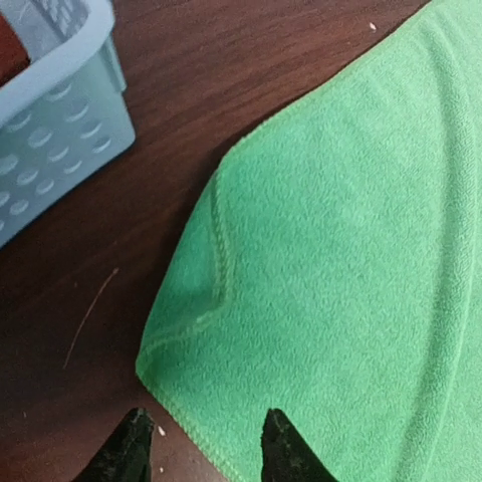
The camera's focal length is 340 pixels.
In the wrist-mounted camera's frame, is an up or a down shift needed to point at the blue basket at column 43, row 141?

Up

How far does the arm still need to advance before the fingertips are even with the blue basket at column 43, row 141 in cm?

4.4 centimeters

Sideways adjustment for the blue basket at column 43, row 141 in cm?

Left: 5.4 centimeters

